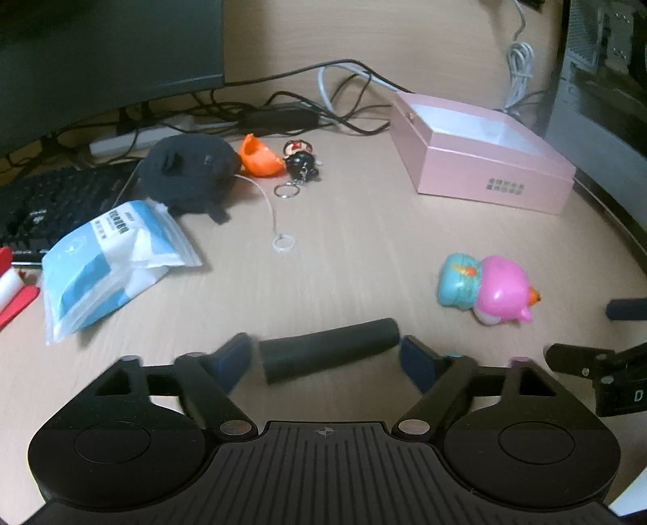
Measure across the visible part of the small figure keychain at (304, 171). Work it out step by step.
Real span ~ 3.4 cm
Endpoints: (285, 167), (318, 175)
Span in pixels = sqrt((318 - 285)**2 + (175 - 167)**2) = 34 px
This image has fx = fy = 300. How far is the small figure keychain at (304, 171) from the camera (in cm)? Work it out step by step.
Depth = focal length * real span / span in pixels = 300 * 3.4 / 34 = 30.0 cm
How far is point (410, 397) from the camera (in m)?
0.143
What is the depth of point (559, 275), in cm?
21.3
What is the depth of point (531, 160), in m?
0.247
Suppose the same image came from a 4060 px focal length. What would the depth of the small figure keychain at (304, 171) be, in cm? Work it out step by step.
Depth = focal length * real span / span in pixels = 4060 * 3.4 / 34 = 406.0 cm
